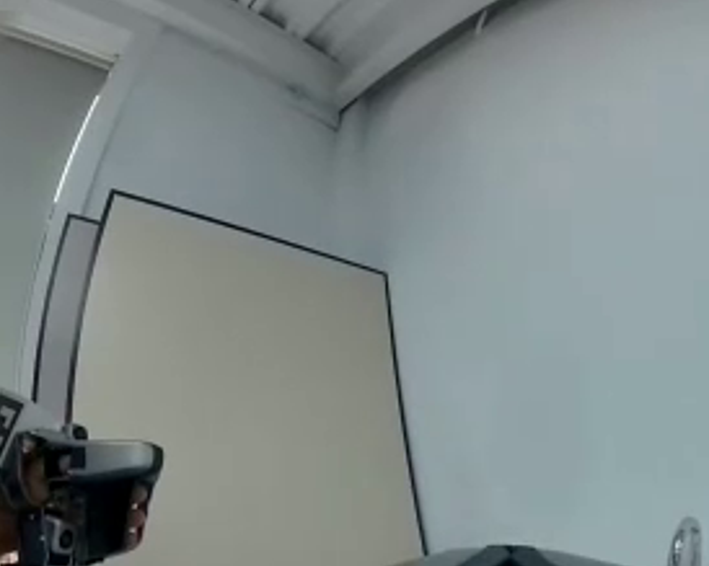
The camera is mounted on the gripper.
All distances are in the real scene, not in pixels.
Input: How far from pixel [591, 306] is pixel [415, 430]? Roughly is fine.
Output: They're about 27 inches apart.
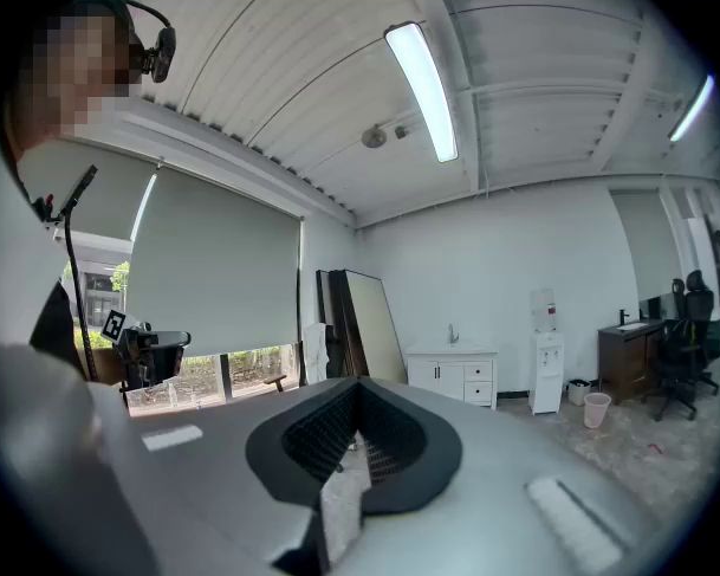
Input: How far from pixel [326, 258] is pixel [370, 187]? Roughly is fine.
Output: They're about 46 inches apart.
